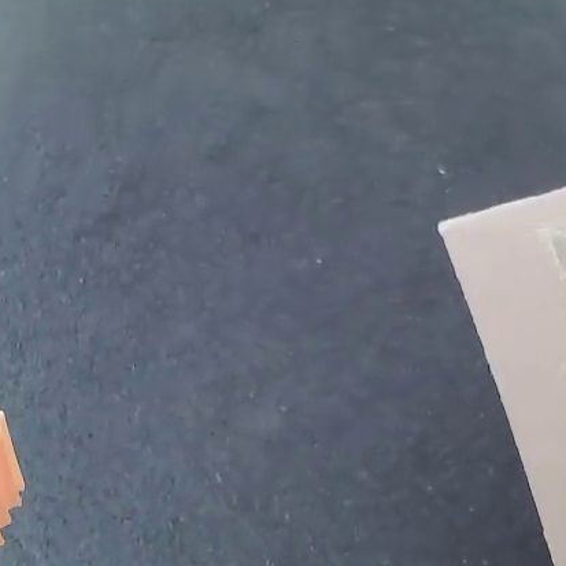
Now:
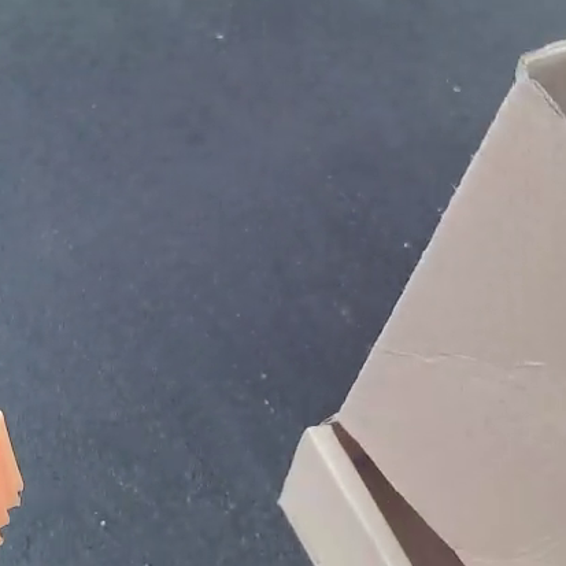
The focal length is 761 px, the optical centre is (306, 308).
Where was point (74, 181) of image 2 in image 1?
[296, 344]
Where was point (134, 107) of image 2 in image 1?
[359, 260]
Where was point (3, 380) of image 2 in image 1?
[216, 558]
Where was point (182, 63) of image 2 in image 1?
[409, 210]
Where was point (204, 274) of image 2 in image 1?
[435, 457]
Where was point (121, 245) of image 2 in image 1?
[348, 422]
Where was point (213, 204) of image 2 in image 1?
[445, 379]
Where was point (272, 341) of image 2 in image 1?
[498, 530]
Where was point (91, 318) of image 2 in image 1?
[314, 500]
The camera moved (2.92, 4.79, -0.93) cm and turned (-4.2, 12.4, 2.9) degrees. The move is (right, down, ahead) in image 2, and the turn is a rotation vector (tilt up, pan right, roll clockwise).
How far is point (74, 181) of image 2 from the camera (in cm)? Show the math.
Same point in image 1: (296, 344)
Lens distortion: too large to triangulate
Depth by eye ≈ 30.4 cm
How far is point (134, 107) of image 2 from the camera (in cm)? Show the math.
Same point in image 1: (359, 260)
Lens distortion: too large to triangulate
Depth by eye ≈ 32.4 cm
